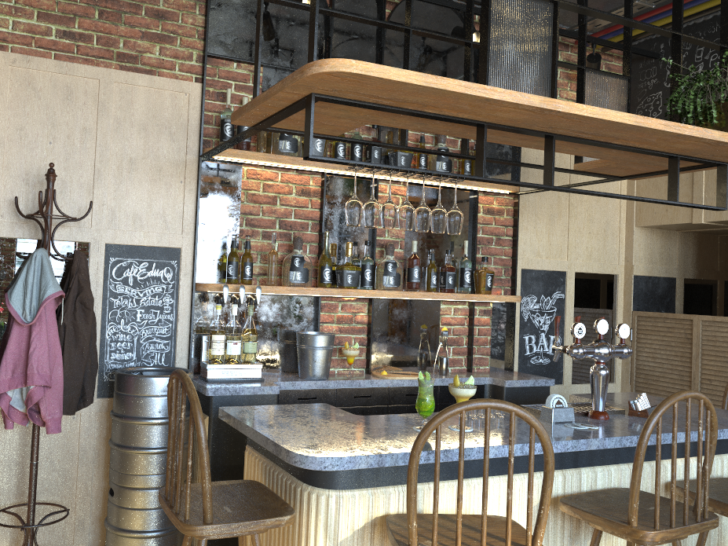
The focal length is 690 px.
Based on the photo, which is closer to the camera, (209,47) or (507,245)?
(209,47)

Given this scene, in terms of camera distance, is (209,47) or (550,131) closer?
(550,131)

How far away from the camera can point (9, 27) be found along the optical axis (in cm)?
316

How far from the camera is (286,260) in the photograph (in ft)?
12.2

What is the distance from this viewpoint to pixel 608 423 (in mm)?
2882

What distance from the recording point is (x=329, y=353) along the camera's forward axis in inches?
147

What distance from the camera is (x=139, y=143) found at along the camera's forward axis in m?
3.45

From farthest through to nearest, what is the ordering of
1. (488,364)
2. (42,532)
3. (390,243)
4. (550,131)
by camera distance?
(488,364)
(390,243)
(42,532)
(550,131)

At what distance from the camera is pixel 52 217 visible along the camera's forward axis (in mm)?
3043

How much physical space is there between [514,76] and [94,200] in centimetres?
205

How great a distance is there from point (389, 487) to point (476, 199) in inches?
98.6

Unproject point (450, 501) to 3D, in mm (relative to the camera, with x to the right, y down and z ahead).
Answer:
(294, 779, 2407)

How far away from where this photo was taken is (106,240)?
3364 mm

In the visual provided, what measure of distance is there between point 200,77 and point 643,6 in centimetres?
263

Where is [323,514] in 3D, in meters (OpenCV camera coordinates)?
(-0.13, 0.77, 2.22)

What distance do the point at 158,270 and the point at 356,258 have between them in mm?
1157

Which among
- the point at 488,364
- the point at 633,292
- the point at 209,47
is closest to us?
the point at 209,47

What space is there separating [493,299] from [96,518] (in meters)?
2.55

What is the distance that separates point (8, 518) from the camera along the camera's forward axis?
3.17 m

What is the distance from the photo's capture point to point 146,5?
3.46 metres

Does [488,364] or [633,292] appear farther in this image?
[633,292]

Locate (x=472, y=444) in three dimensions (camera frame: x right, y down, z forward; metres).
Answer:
(0.36, 0.57, 2.36)

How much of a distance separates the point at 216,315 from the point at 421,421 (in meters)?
1.31
